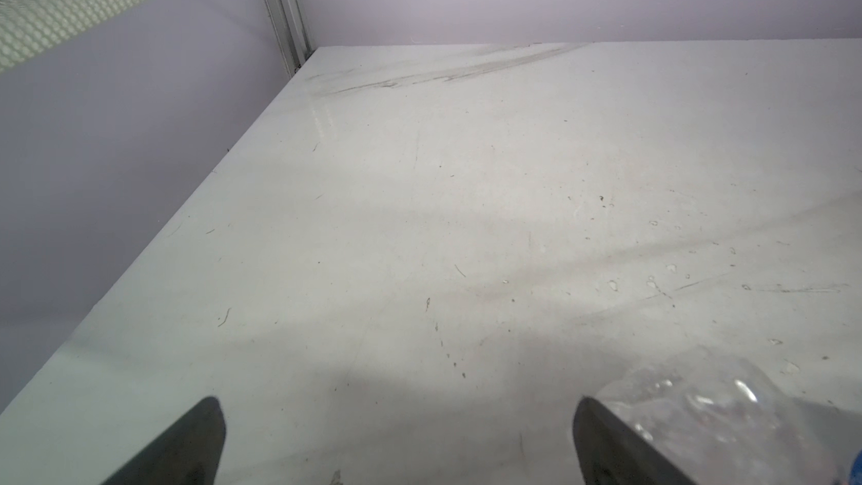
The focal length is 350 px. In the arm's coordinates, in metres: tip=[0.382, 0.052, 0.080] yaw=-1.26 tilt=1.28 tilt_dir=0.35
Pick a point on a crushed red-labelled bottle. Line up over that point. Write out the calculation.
Crushed red-labelled bottle: pixel (700, 404)
Spot straight below the gripper: (417, 479)
Gap right in the picture ≈ 0.116 m
Gap up in the picture ≈ 0.020 m
Picture right, in the arm's axes = (cos(yaw), sin(yaw)) = (cos(-1.26), sin(-1.26)) = (0.306, -0.952)
Picture up, in the arm's axes = (-sin(yaw), cos(yaw)) = (0.952, 0.306)
Move = gap right × picture right + gap up × picture up = 0.116 × (0.306, -0.952) + 0.020 × (0.952, 0.306) = (0.055, -0.104) m
Goal = tip + move = (0.382, 0.052) + (0.055, -0.104) = (0.437, -0.052) m
Length of the move = √(0.055² + (-0.104)²) = 0.118 m
Already lined up (within 0.02 m)? 0.118 ≥ 0.02, so no
